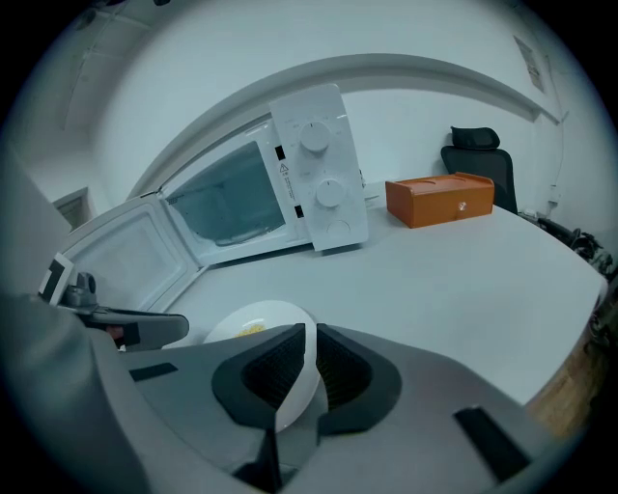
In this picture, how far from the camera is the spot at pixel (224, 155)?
approx. 21.0cm
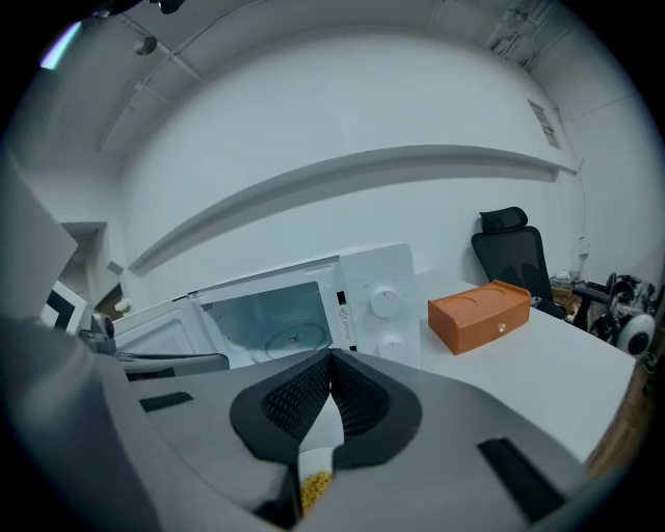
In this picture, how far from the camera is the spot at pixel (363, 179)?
approx. 86.3cm
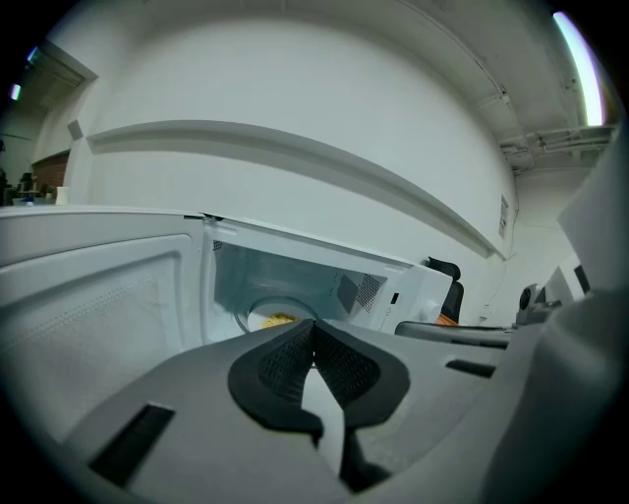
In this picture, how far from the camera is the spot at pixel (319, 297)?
approx. 48.3cm
